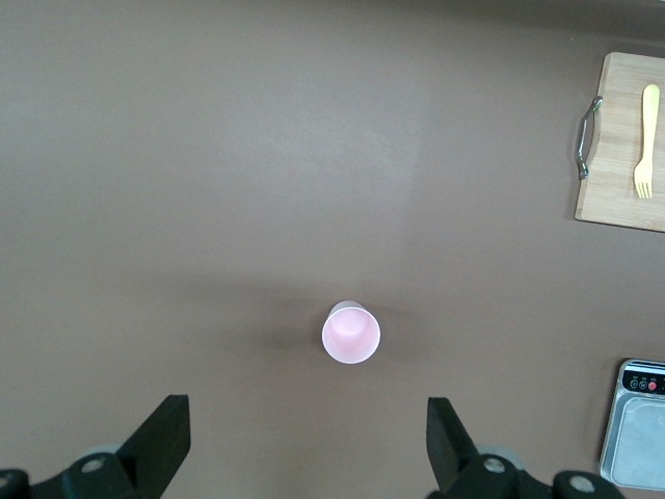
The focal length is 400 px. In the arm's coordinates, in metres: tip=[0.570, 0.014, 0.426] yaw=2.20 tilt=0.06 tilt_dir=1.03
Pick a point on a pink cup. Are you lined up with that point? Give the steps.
Pink cup: pixel (351, 332)
Where the gripper would land: (322, 254)
Gap right in the image ≈ 0.041 m
Gap up in the image ≈ -0.118 m
Image right, in the arm's axes = (cos(yaw), sin(yaw)) = (cos(2.20), sin(2.20)) = (-0.589, 0.808)
Image up, in the arm's axes = (-sin(yaw), cos(yaw)) = (-0.808, -0.589)
Move = gap right × image right + gap up × image up = 0.041 × (-0.589, 0.808) + (-0.118) × (-0.808, -0.589) = (0.071, 0.103) m
Goal = tip + move = (0.570, 0.014) + (0.071, 0.103) = (0.641, 0.117) m
Length of the move = √(0.071² + 0.103²) = 0.125 m
Lined up (within 0.02 m)? 0.125 ≥ 0.02, so no
